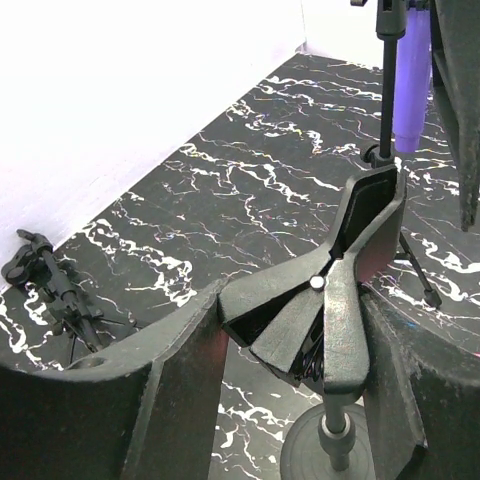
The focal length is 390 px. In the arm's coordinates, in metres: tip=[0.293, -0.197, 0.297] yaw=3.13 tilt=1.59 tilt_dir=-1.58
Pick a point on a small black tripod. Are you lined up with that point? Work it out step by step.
Small black tripod: at (396, 22)
Going straight down, the gripper lands at: (332, 459)
Offset right in the image ~ 0.073 m
Offset up in the image ~ 0.211 m
Image right, in the arm's axes = (cos(yaw), sin(yaw)) = (cos(3.13), sin(3.13)) = (-1.000, 0.012)
Image up, in the arm's axes = (-sin(yaw), cos(yaw)) = (-0.012, -1.000)
Move = offset right * image right + offset up * image up = 0.073 * (-1.000, 0.012) + 0.211 * (-0.012, -1.000) = (-0.076, -0.210) m
New position = tip + move = (0.293, -0.197) + (-0.076, -0.210) = (0.217, -0.407) m
Length of the move = sqrt((-0.076)**2 + (-0.210)**2) = 0.223 m
Lined up (within 0.02 m)? 0.223 >= 0.02, so no
